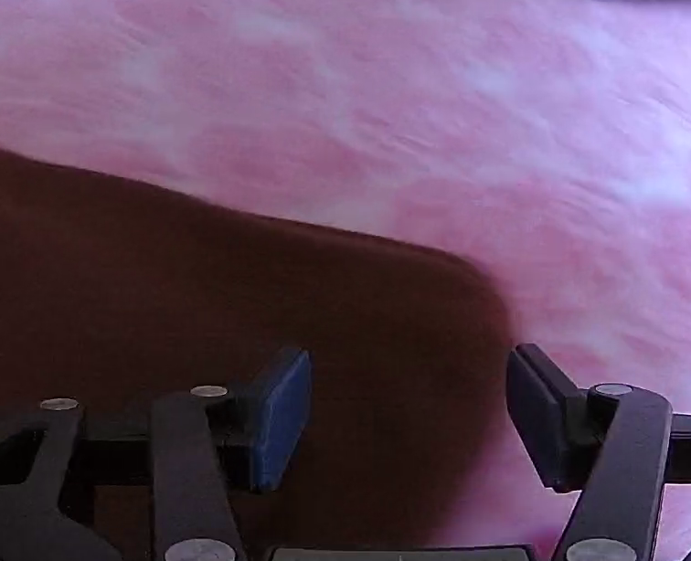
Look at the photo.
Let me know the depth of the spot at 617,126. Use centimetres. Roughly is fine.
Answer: 39 centimetres
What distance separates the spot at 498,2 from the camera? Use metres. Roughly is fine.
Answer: 0.58 metres
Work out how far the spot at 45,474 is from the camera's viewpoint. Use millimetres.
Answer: 73 millimetres
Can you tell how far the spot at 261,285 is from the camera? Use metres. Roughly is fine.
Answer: 0.22 metres
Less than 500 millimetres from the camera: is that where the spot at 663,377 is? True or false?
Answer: True
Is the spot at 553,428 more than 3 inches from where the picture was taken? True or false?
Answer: True
